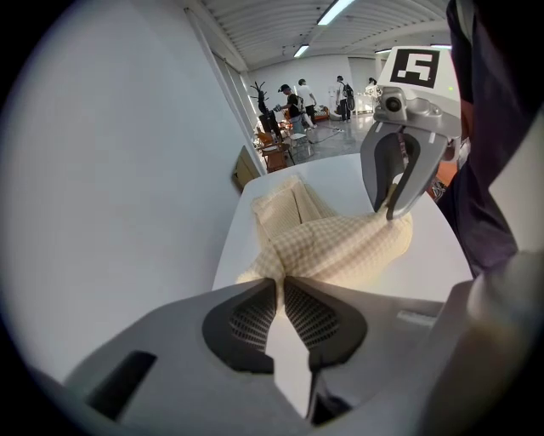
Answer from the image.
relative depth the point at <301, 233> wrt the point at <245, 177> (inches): -31.3
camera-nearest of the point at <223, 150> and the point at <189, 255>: point at <189, 255>
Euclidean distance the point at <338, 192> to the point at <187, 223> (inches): 18.5
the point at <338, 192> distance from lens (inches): 13.0
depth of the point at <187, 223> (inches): 14.6
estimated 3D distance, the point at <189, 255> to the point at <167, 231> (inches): 4.0
